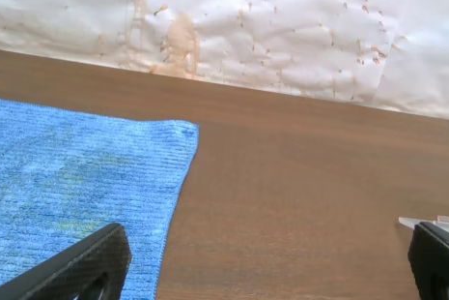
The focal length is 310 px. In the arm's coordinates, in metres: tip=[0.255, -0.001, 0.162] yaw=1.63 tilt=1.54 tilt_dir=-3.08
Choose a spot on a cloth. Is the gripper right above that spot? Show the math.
Cloth: at (56, 193)
Spot straight below the gripper: below the image
Offset right in the image ≈ -0.190 m
Offset up in the image ≈ 0.159 m
Image right, in the arm's axes = (cos(yaw), sin(yaw)) = (cos(1.63), sin(1.63)) = (-0.059, 0.998)
Image up, in the arm's axes = (-sin(yaw), cos(yaw)) = (-0.998, -0.059)
Move = offset right × image right + offset up × image up = -0.190 × (-0.059, 0.998) + 0.159 × (-0.998, -0.059) = (-0.147, -0.199) m
Goal = tip + move = (0.255, -0.001) + (-0.147, -0.199) = (0.108, -0.200) m
Distance to move = √((-0.147)² + (-0.199)²) = 0.247 m
Lined up (within 0.02 m)? 0.247 ≥ 0.02, so no
